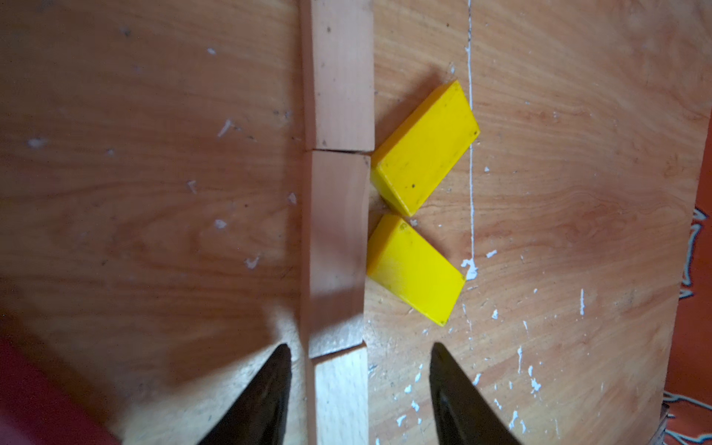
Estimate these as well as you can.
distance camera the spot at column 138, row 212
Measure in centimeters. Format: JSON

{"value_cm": 7.8}

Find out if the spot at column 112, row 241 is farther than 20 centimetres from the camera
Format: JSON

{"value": false}

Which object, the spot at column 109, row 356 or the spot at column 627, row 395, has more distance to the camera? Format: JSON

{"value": "spot at column 627, row 395"}

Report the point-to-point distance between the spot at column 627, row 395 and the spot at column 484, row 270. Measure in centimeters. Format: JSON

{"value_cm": 41.2}

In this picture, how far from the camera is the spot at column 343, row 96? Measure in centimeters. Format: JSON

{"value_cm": 9.3}

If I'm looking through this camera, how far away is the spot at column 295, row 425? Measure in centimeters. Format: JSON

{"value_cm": 11.3}

